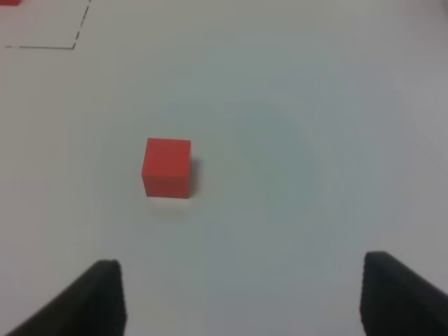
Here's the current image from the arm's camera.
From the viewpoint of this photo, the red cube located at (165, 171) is 37 cm away.
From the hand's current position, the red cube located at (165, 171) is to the left.
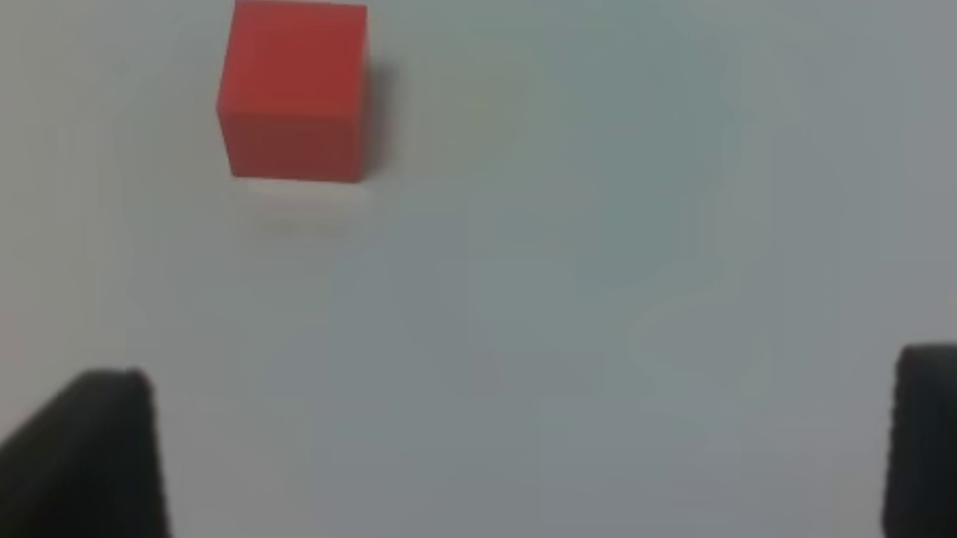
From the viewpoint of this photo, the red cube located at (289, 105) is 37 cm away.
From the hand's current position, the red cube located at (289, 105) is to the left.
